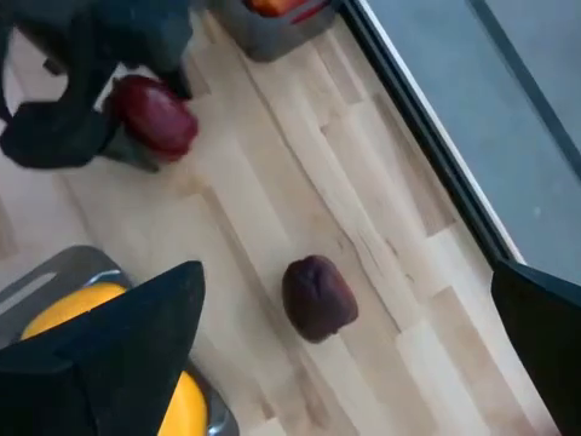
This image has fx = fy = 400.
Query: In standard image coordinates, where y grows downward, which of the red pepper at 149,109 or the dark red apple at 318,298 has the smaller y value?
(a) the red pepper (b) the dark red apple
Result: a
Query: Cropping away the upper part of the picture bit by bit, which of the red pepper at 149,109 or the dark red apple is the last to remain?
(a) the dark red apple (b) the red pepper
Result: a
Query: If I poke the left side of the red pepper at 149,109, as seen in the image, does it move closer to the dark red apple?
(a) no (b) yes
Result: b
